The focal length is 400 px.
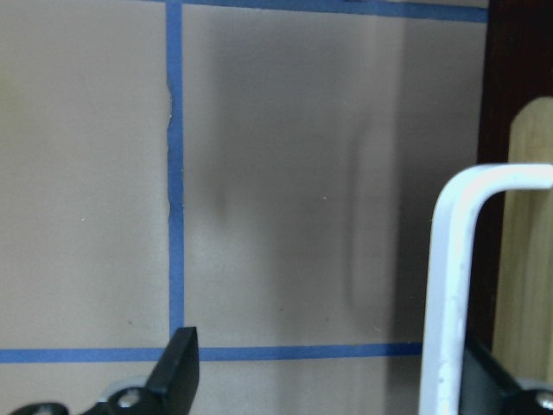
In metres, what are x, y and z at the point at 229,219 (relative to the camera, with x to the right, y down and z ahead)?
(-0.038, 0.009, 0.280)

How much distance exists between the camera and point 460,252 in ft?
0.448

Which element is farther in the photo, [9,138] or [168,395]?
[9,138]

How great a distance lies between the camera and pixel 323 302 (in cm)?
29.6

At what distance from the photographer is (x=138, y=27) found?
0.844 feet

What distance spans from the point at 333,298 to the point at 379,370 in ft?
0.225

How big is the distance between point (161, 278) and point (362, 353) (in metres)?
0.158

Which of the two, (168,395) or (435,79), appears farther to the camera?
(435,79)

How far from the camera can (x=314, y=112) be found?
0.908 ft

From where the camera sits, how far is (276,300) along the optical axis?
0.292 meters

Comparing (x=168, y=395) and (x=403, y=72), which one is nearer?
(x=168, y=395)

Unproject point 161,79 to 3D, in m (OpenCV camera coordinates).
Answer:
(-0.080, -0.083, 0.263)

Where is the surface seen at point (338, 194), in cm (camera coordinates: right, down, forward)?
(3.9, -0.9, 28.6)

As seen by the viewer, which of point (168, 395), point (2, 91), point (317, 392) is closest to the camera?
point (168, 395)

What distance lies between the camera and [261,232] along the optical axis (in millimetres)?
284

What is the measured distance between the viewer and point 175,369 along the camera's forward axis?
11.1cm

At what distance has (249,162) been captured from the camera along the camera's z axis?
0.277 m

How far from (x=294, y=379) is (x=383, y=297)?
0.090 meters

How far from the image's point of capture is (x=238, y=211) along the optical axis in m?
0.280

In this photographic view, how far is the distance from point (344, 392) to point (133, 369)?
15.6 centimetres

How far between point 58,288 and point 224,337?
0.118 m

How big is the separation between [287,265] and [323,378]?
92mm

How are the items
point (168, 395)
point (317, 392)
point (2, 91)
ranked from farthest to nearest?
point (317, 392) > point (2, 91) > point (168, 395)
